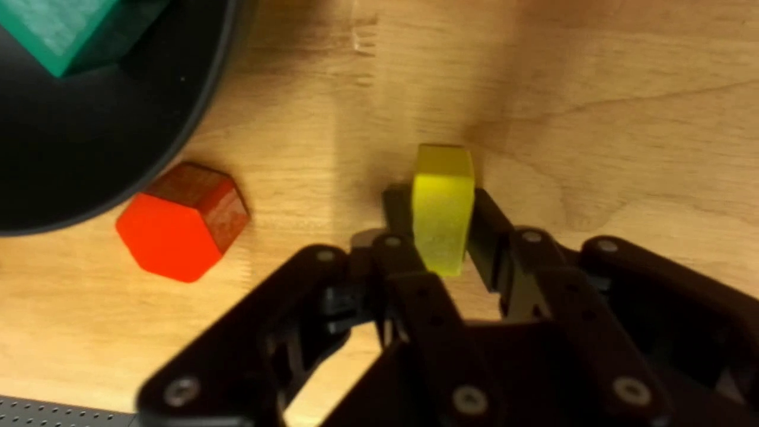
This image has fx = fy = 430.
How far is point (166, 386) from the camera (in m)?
0.077
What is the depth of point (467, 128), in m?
0.163
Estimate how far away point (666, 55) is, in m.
0.143
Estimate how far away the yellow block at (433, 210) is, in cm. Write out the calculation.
True span ≈ 2.0 cm
Opposite edges: (411, 209), (472, 212)
Apparent span = √((472 - 411)² + (212 - 209)²) = 61 px
Distance from the camera = focal length · true span / apparent span = 430 · 2.0 / 61 = 14.1 cm
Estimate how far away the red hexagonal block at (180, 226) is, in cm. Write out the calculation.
True span ≈ 4.9 cm
Opposite edges: (136, 262), (235, 183)
Apparent span = √((235 - 136)² + (262 - 183)²) = 127 px
Distance from the camera = focal length · true span / apparent span = 430 · 4.9 / 127 = 16.6 cm
